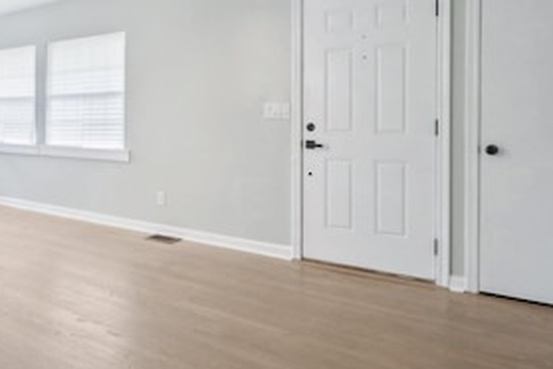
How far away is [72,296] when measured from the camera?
10.6ft

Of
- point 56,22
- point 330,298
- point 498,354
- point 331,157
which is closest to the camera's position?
point 498,354

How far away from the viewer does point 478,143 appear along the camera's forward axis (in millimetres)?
3771

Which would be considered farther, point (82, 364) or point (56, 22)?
point (56, 22)

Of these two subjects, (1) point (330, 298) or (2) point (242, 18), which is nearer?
(1) point (330, 298)

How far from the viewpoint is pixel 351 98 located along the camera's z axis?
4.11 metres

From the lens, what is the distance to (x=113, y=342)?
264 cm

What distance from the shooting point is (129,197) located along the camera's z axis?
5208mm

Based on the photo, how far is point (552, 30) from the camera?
11.6ft

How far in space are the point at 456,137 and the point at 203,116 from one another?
2.09 metres

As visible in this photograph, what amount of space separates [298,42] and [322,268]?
5.96ft

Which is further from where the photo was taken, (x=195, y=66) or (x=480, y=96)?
(x=195, y=66)

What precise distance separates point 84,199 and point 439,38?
3921mm

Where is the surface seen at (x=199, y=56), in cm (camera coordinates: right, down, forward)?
(-75, -122, 466)

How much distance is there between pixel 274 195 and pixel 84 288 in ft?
5.93

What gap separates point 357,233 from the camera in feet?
13.9

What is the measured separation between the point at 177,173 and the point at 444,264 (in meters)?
2.37

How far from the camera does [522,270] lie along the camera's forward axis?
378 cm

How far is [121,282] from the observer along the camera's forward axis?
3.57 metres

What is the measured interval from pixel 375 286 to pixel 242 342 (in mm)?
1361

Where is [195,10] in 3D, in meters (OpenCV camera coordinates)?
(-0.79, -1.66, 4.61)

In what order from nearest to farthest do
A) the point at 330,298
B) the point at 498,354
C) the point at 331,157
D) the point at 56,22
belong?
the point at 498,354 → the point at 330,298 → the point at 331,157 → the point at 56,22

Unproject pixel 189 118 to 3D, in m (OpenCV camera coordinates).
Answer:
(-0.87, -0.65, 4.78)
